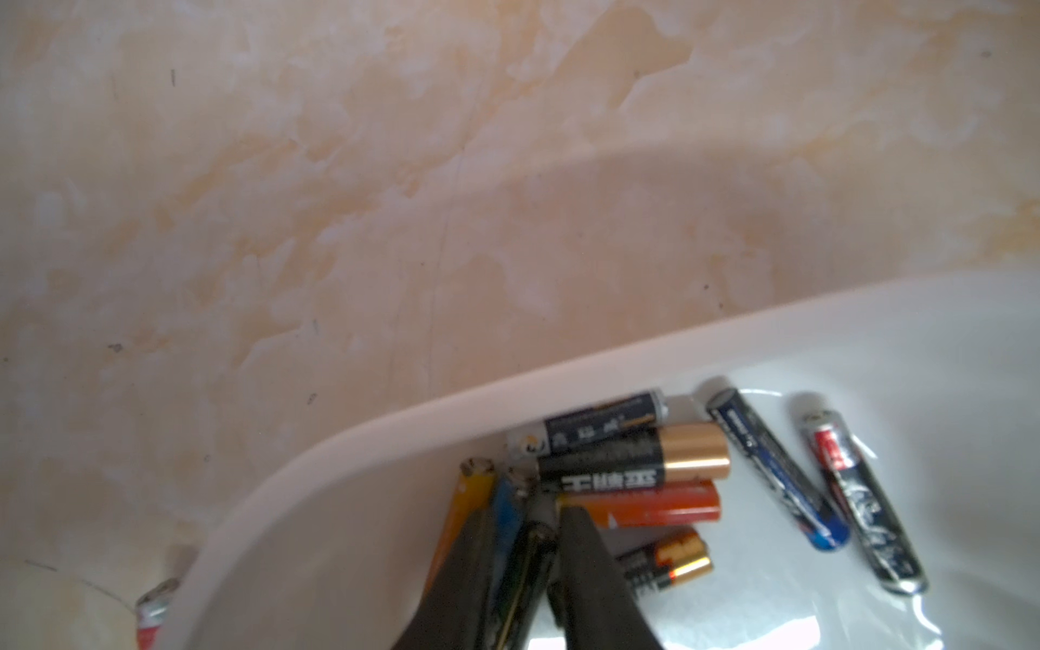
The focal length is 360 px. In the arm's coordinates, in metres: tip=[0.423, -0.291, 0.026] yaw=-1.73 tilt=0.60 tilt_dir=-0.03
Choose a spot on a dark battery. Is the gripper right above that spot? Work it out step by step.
Dark battery: at (524, 567)
Where the gripper would land: (523, 526)
Error right in the image ≈ -0.001 m
Error up in the image ≈ -0.009 m
Image right, in the arm's axes = (cos(yaw), sin(yaw)) = (cos(-1.73), sin(-1.73)) = (-0.159, -0.987)
Image up, in the arm's axes = (-sin(yaw), cos(yaw)) = (0.987, -0.159)
Move = error right · image right + error up · image up = -0.001 · (-0.159, -0.987) + (-0.009) · (0.987, -0.159) = (-0.009, 0.002) m
New position = tip + move = (0.423, -0.291) + (-0.009, 0.002) = (0.414, -0.289) m
Length of the move = √((-0.009)² + 0.002²) = 0.009 m
Lined up (within 0.02 m)? 0.009 < 0.02, so yes
